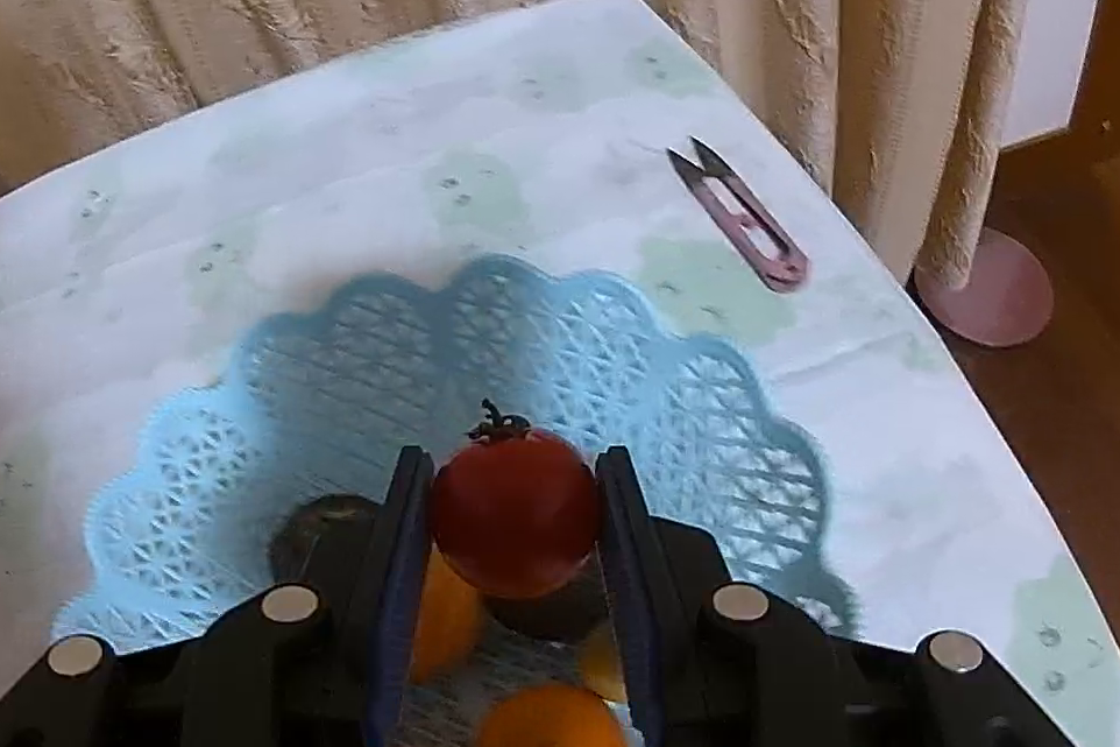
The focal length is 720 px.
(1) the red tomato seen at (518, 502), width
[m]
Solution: approximately 0.028 meters
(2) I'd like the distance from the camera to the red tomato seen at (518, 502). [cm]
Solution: approximately 11.2 centimeters
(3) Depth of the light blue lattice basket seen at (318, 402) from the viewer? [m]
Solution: approximately 0.233 meters
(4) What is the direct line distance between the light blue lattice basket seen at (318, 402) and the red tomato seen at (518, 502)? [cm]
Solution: approximately 13.8 centimeters
